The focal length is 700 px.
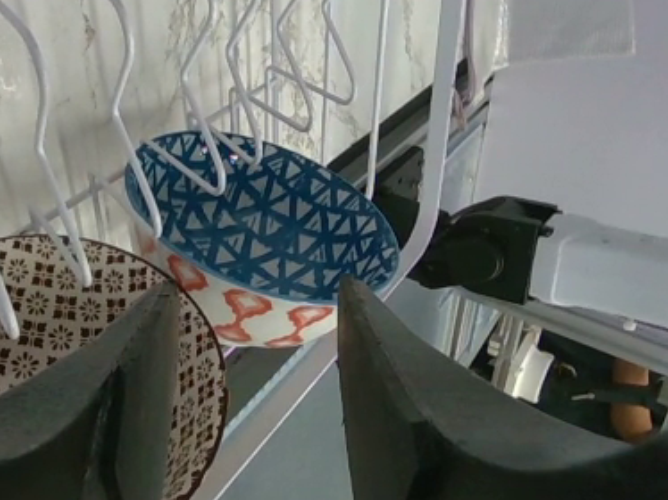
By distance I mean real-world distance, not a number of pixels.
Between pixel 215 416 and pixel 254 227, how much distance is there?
0.135 m

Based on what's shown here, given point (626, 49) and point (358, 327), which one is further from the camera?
point (626, 49)

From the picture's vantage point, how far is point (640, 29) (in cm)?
71.0

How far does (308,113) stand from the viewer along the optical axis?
1.511 ft

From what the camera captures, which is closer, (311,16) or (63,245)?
(63,245)

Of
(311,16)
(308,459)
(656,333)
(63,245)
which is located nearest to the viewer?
(63,245)

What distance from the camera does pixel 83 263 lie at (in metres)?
0.232

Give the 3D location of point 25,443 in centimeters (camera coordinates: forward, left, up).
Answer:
(6.4, 2.9, -1.8)

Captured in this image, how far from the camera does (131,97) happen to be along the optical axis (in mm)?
310

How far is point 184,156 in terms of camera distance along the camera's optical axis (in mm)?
311

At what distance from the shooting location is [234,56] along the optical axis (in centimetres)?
36.9

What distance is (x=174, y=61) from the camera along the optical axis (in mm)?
328

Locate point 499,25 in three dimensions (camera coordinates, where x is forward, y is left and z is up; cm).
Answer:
(76.2, -17.7, 24.3)

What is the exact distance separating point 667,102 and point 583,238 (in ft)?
1.041

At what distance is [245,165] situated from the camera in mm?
331

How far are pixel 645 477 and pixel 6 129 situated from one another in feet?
0.878

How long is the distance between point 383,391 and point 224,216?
254 mm

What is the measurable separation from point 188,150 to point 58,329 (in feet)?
0.330

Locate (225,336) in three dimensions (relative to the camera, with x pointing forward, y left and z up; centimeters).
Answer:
(26.2, 4.1, -3.2)

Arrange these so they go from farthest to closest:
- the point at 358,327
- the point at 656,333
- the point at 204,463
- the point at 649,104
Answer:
the point at 656,333, the point at 649,104, the point at 204,463, the point at 358,327

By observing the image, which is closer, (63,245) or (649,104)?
(63,245)

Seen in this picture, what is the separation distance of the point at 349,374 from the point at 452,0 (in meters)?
0.235

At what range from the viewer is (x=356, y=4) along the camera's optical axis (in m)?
0.467
